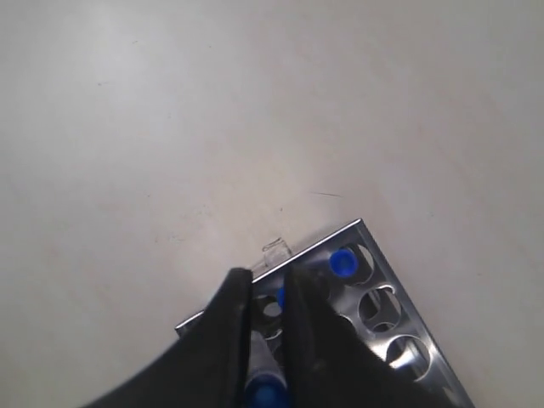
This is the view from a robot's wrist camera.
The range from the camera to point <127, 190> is 309 mm.
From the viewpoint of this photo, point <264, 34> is 334 mm away.
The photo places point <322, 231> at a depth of 307 mm.
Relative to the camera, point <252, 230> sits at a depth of 305 mm.
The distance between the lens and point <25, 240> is 302 mm.
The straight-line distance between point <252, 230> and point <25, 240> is 162 mm.
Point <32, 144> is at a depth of 315 mm.
